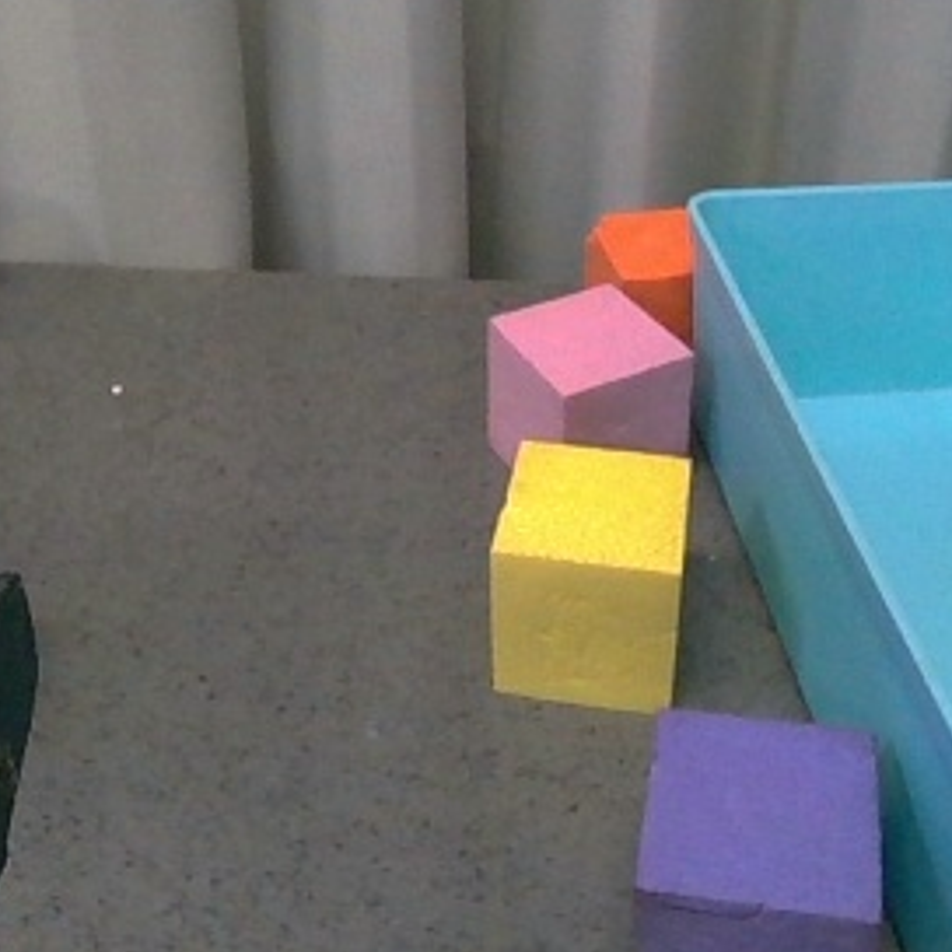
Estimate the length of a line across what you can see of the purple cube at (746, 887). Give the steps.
Real span ≈ 5.7 cm
Edges: (640, 877), (880, 901)
Span in pixels = √((880 − 640)² + (901 − 877)²) = 241 px
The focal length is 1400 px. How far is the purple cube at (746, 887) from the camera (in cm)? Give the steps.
Distance = focal length × real span ÷ span in pixels = 1400 × 5.7 ÷ 241 = 33.1 cm
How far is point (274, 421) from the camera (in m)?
0.605
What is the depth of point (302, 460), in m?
0.580
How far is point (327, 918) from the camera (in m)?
0.394
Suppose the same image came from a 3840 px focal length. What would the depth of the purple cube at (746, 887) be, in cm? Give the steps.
Distance = focal length × real span ÷ span in pixels = 3840 × 5.7 ÷ 241 = 90.8 cm
